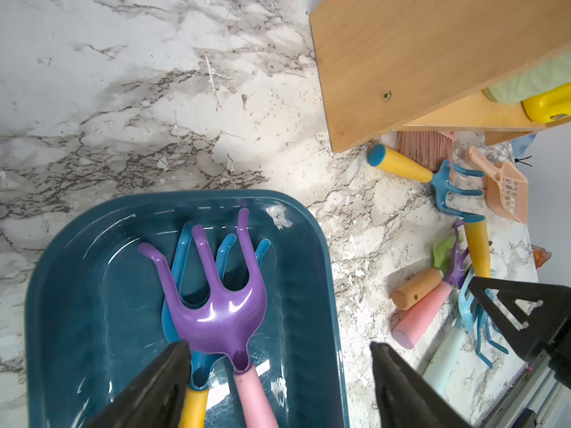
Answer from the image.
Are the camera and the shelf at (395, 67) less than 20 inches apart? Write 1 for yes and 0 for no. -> 1
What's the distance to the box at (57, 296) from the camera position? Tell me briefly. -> Looks like 4.7 inches.
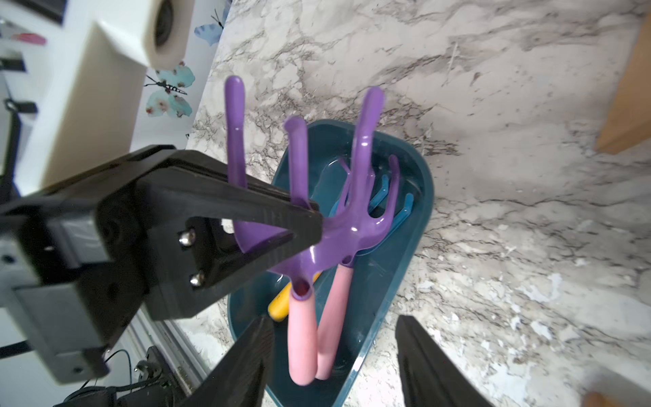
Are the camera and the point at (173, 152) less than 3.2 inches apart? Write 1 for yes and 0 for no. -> 0
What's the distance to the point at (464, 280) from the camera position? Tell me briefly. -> Looks like 7.9 inches.
